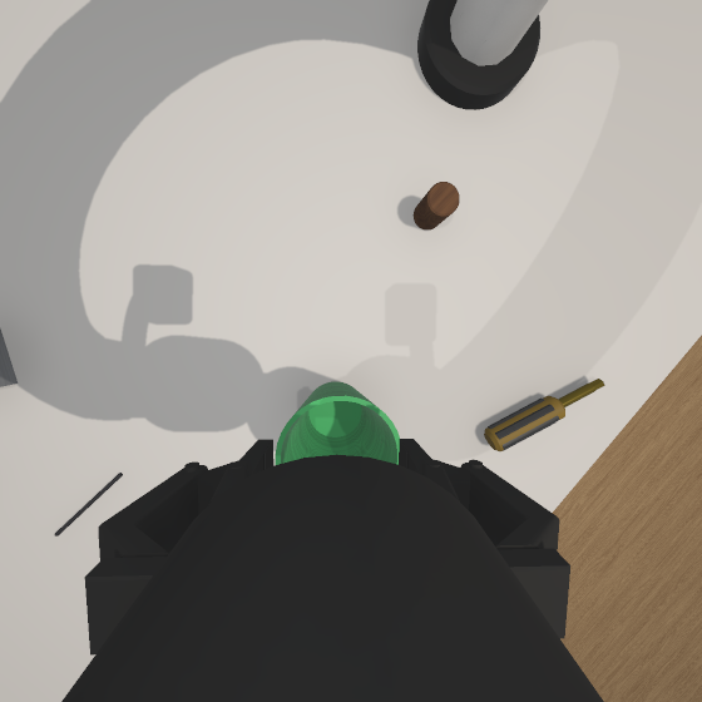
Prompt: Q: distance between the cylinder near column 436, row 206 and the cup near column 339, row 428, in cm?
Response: 19.0

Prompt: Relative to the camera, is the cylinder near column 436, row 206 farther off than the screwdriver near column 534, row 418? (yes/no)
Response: no

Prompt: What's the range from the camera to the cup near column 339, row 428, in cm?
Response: 26.9

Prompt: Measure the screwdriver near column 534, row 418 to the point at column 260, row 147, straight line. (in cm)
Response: 31.3

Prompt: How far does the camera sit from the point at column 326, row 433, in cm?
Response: 26.8

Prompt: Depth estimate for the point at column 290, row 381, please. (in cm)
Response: 26.5

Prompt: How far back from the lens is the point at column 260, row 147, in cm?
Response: 24.4

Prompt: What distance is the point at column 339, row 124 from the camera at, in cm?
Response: 24.7

